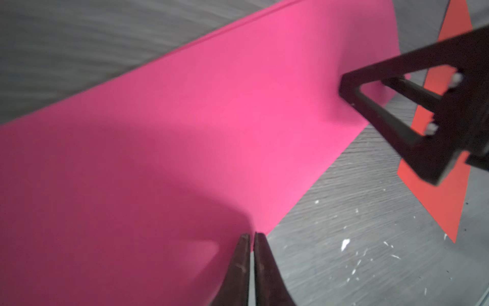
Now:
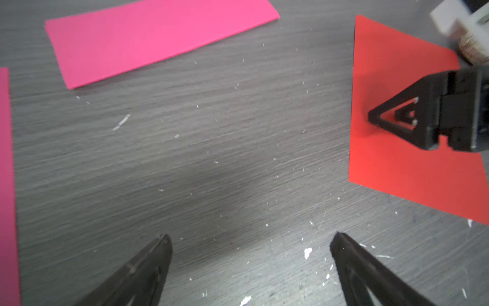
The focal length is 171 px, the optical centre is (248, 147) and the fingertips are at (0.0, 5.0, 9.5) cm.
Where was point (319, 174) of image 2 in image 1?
[378, 155]
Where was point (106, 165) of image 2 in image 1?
out of view
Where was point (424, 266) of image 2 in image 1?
[414, 269]
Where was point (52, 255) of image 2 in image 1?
out of view
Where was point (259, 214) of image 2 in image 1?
[313, 186]
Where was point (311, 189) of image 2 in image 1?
[367, 171]
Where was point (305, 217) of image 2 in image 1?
[354, 202]
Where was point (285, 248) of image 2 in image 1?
[327, 235]
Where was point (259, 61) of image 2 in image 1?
out of view
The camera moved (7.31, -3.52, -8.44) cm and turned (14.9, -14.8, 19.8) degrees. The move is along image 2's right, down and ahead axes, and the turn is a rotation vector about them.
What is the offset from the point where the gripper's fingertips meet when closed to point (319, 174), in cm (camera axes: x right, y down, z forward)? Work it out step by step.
Match in image 1: (378, 155)
Lens distortion: small
Without the rotation = (378, 155) rotated by (-14.9, 14.8, -19.8) degrees = (470, 141)
Shift in x = 470 - 319 = 151 px
Pixels from centre = 470 - 248 = 222 px
Depth = (focal length * move right - pixels from centre * move ahead) / shift = (171 * 7.31 - 222 * (-8.44)) / 151 = (1250.01 - (-1873.68)) / 151 = 3123.69 / 151 = 20.7 cm
Right of the camera: about 8.7 cm
Down from the camera: about 3.0 cm
From the fingertips = (right, down, depth) - fingertips = (8.7, 3.0, 20.7) - (0.0, 5.0, 9.5) = (8.7, -2.0, 11.2) cm
Is that point where the fingertips would close? no
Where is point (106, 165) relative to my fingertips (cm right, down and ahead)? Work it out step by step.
Match in image 1: out of view, so can't triangulate
Estimated depth: about 17.2 cm
Right of the camera = (x - centre x) * depth / focal length = (106 - 248) * 17.2 / 171 = -14.3 cm
Down from the camera = (y - centre y) * depth / focal length = (165 - 147) * 17.2 / 171 = 1.8 cm
From the fingertips = (right, down, depth) - fingertips = (-14.3, 1.8, 17.2) - (0.0, 5.0, 9.5) = (-14.3, -3.2, 7.7) cm
Is that point where the fingertips would close? no
